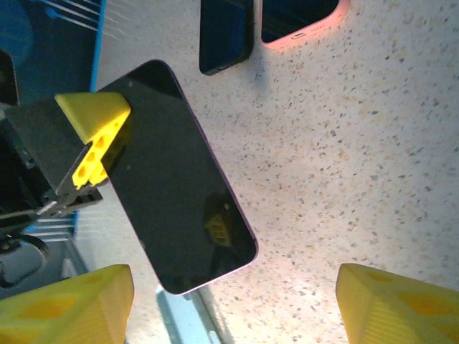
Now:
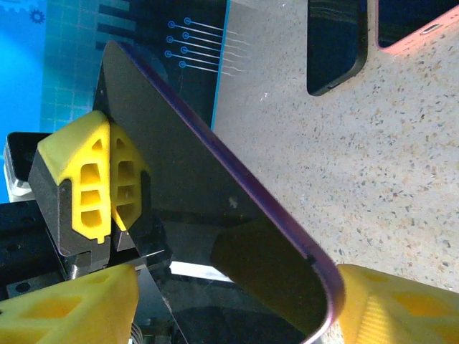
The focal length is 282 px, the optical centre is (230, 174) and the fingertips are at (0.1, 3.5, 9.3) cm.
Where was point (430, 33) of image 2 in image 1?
[298, 38]
